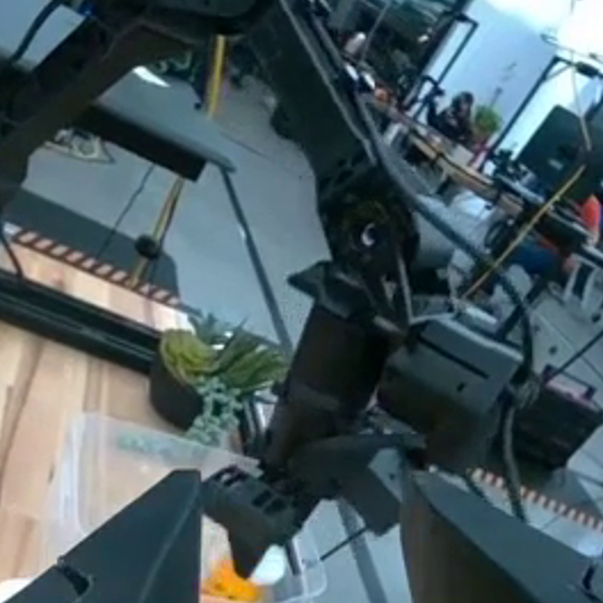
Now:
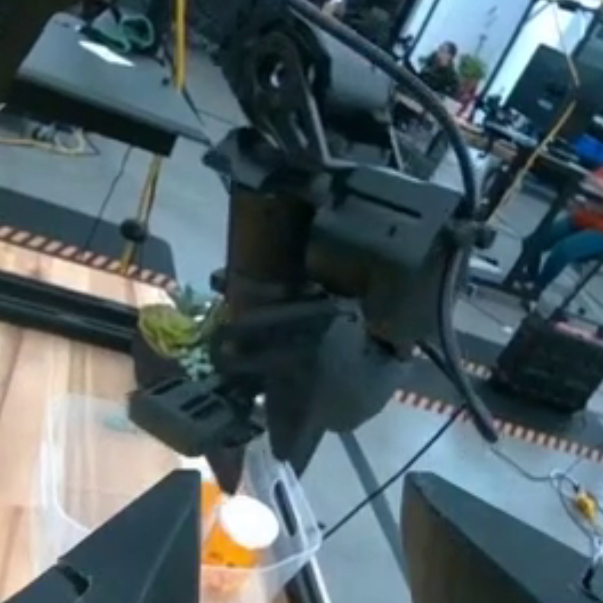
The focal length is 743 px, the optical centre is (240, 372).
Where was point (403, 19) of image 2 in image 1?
[423, 64]
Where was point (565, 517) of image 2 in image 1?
hidden
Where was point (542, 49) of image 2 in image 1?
[557, 109]
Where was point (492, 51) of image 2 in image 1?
[507, 106]
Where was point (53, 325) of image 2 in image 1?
[73, 339]
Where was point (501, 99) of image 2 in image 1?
[512, 154]
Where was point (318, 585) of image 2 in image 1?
out of view
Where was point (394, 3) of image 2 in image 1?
[416, 47]
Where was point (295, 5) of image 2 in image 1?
moved
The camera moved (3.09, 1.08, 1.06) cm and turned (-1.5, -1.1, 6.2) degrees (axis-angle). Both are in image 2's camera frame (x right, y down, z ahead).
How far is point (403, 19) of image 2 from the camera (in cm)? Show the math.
Match in image 1: (423, 64)
Lens distortion: small
Without the rotation = (423, 64) rotated by (1.5, 1.1, -6.2) degrees = (404, 20)
Shift in x = 404 - 403 = 1 px, too small to triangulate
Estimated depth ≈ 529.8 cm
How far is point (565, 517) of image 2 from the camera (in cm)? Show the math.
Match in image 1: hidden, so can't triangulate
Estimated depth ≈ 285.4 cm
